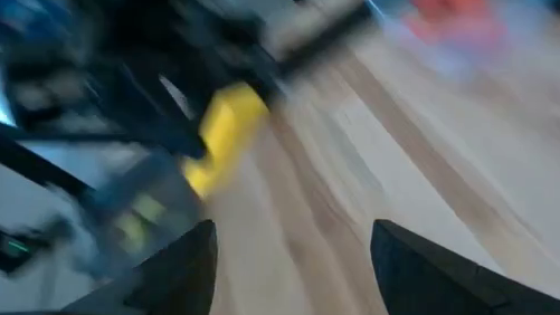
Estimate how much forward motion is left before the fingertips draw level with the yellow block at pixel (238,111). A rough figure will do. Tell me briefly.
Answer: The yellow block at pixel (238,111): 97 mm.
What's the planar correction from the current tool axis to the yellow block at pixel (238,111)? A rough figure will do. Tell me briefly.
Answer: Move 22 mm left and 20 mm up.
